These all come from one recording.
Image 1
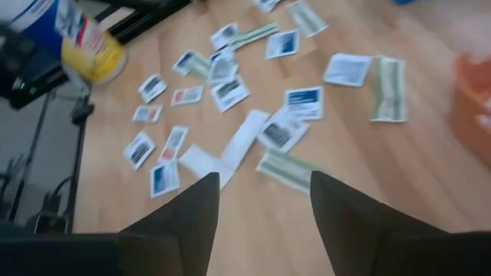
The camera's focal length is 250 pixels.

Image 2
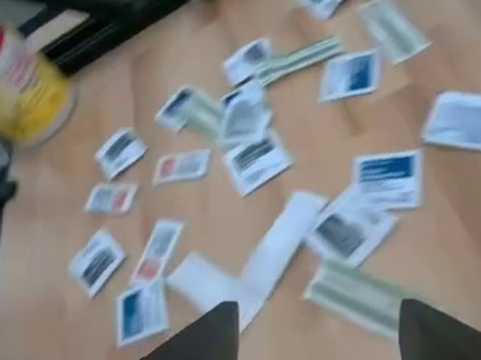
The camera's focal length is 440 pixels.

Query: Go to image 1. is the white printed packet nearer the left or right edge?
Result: right
